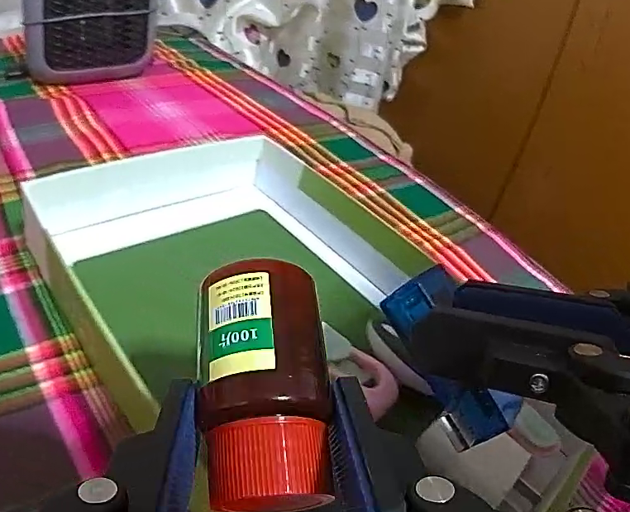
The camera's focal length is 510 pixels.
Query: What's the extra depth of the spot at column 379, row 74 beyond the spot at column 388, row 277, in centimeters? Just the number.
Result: 74.4
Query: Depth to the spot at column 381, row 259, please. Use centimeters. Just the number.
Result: 25.5
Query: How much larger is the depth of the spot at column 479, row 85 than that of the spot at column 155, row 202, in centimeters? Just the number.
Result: 70.1
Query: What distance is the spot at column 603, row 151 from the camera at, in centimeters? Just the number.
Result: 79.8
